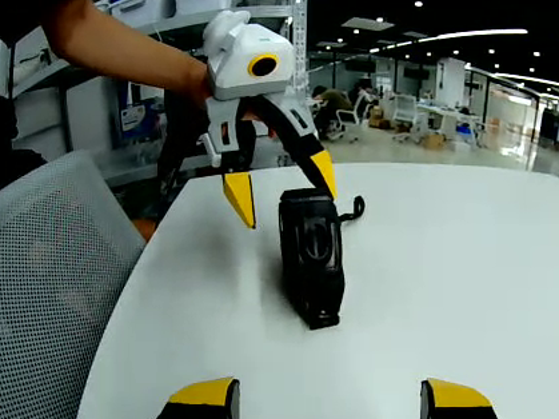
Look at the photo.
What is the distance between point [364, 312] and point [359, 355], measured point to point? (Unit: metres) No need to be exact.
about 0.04 m
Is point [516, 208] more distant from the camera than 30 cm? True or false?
true
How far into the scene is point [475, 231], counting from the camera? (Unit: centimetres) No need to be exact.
about 31 cm
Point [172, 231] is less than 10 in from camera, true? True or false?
false
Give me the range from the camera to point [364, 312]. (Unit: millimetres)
about 207 mm
